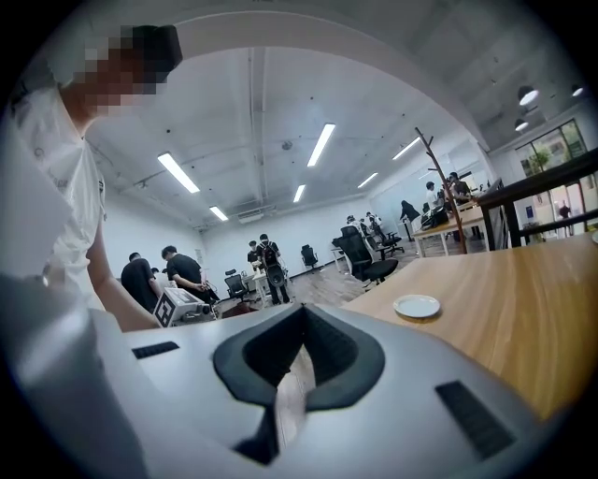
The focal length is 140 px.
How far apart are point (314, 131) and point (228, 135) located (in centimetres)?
191.5

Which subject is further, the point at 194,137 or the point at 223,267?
the point at 223,267

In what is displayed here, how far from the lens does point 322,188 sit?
5.825m

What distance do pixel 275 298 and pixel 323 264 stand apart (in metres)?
2.816

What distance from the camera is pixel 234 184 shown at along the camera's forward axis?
3.542 m

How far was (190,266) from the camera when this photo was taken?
1604mm

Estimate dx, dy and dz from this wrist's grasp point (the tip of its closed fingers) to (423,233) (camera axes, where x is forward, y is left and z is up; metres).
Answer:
(1.433, -1.584, 0.079)

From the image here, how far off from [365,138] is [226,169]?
12.987ft

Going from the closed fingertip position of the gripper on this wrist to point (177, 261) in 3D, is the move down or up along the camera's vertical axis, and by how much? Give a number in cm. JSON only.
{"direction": "down", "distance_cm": 28.3}

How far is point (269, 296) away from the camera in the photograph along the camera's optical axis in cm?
347.1

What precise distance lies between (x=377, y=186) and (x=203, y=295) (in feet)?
22.039

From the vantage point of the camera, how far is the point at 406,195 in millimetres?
4557

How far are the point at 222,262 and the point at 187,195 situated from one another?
2.725 meters

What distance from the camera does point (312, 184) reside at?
540.4cm

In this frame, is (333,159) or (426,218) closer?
(426,218)

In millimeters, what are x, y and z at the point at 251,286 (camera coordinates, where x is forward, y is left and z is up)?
(4228, 1698, -1653)

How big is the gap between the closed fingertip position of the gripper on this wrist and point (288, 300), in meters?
3.005

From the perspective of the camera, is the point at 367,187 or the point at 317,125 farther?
the point at 367,187

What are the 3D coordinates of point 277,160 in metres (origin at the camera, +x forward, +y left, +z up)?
(3.423, 0.726, 1.976)

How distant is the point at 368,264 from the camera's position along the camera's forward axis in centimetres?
193.5

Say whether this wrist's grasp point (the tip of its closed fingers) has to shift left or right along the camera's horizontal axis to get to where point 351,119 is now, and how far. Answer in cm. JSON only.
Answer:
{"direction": "right", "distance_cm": 114.9}

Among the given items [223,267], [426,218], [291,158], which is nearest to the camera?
[426,218]

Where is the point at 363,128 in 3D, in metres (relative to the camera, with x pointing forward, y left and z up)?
(3.158, -1.629, 2.934)

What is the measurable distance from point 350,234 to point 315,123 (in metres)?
2.573

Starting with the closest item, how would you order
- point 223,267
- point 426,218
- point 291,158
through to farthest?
point 426,218 → point 291,158 → point 223,267

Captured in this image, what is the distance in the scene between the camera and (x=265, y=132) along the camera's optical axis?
2.455 m

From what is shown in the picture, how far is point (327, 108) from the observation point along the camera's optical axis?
229.4 cm
